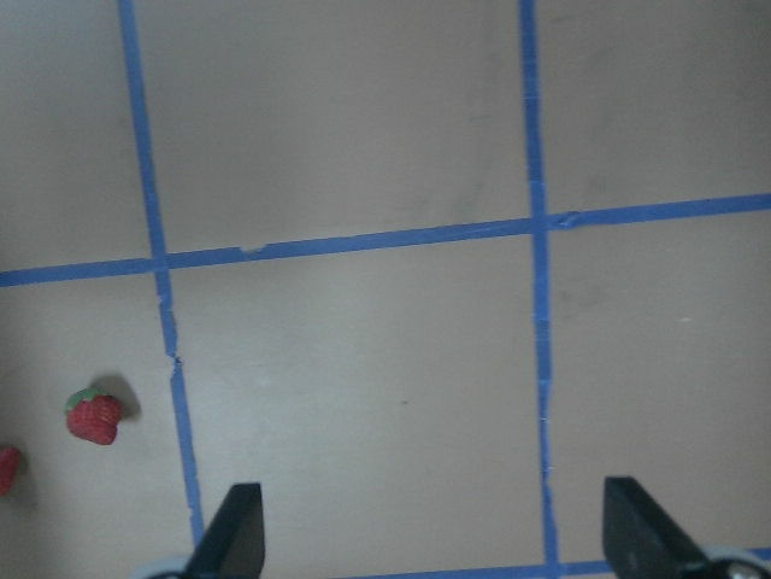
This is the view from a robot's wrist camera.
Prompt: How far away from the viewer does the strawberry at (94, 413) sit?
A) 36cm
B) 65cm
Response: A

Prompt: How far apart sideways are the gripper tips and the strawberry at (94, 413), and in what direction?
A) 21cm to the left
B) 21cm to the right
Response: A

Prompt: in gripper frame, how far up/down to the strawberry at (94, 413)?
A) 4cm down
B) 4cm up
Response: A

